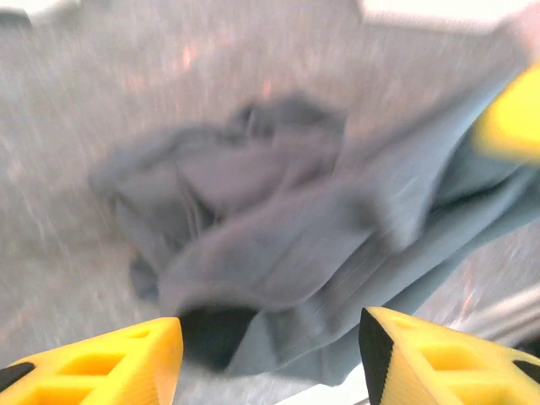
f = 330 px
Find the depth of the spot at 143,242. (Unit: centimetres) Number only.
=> 32.5
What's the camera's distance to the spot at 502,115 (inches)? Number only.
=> 3.9
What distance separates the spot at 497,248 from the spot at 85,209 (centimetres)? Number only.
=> 51.0
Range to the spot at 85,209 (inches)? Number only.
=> 13.3
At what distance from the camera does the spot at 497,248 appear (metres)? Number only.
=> 0.442
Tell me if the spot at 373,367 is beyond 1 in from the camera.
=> yep
